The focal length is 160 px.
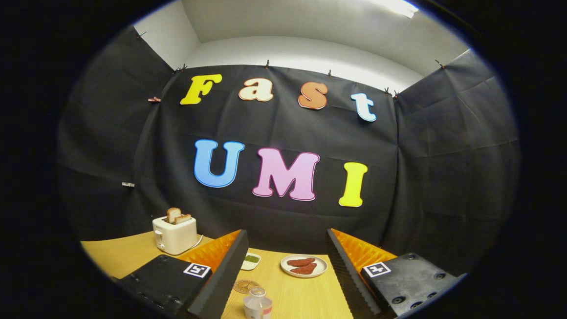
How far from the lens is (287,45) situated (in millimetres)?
1203

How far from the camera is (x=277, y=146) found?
89.7 centimetres

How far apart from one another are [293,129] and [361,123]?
1.500 ft

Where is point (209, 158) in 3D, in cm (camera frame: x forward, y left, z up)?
(88.1, 44.0, 1.0)

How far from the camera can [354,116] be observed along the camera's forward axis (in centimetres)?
95.9

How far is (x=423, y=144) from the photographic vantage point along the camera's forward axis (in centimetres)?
72.8

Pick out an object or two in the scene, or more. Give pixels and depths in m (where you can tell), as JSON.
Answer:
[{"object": "wooden table", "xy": [295, 296]}, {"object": "round brown coaster", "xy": [245, 286]}, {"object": "white toaster", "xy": [174, 234], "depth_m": 0.447}, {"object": "small clear bottle", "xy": [257, 306]}]

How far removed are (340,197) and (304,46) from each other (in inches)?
62.55

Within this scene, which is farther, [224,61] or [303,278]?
[224,61]

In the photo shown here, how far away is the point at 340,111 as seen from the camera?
0.964 meters

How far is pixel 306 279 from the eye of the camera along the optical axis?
422 mm

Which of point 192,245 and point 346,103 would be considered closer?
point 192,245

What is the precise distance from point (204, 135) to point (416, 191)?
53.99 inches

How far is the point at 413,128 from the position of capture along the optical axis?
819 millimetres

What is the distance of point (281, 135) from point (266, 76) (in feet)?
1.812

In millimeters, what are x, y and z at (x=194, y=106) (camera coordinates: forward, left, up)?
(955, 630, 433)

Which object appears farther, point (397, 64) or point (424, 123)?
point (397, 64)

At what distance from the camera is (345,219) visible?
31.85 inches
